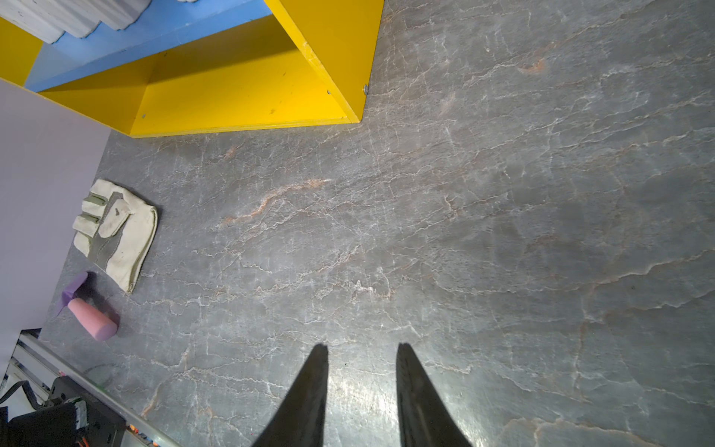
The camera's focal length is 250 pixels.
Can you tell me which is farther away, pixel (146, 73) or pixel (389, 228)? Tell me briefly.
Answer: Pixel (146, 73) is further.
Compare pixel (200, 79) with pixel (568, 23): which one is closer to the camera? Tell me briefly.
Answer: Looks like pixel (568, 23).
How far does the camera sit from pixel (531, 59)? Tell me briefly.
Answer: 228 millimeters or so.
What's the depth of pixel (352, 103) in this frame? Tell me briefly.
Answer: Maybe 266 millimeters.
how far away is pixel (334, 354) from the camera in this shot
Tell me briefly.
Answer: Looks like 237 millimeters.
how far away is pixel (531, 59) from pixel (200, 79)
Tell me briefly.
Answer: My estimate is 474 millimeters.
